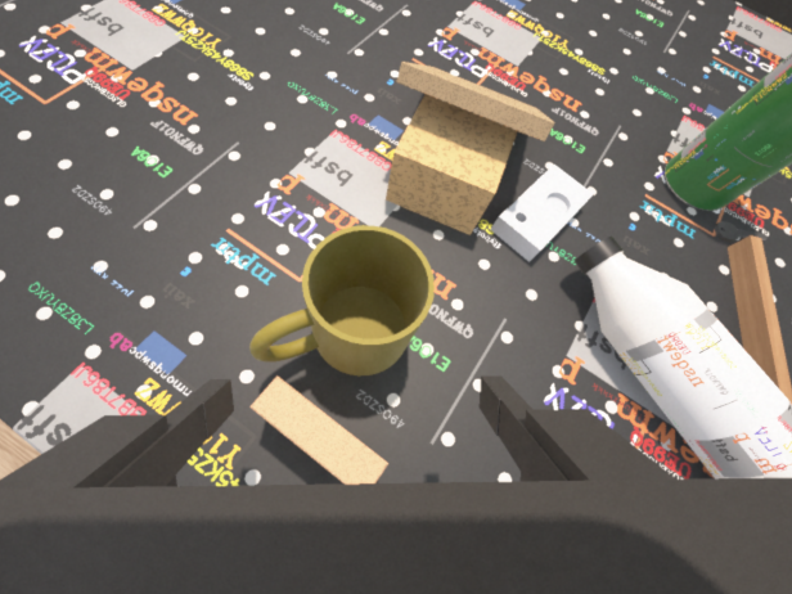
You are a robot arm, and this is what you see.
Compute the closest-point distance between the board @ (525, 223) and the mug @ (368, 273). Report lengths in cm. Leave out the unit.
10.8
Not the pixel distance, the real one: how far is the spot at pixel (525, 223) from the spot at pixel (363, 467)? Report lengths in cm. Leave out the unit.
22.4
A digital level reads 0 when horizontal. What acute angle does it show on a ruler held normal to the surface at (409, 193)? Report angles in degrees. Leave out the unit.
0
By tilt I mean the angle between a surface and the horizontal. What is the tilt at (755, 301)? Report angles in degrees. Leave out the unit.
89
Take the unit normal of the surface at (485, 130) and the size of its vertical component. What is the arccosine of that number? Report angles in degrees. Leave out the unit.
0
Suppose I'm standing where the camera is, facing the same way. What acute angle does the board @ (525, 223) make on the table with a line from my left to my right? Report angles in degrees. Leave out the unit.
47
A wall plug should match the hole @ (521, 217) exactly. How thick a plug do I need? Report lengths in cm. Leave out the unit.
1.0
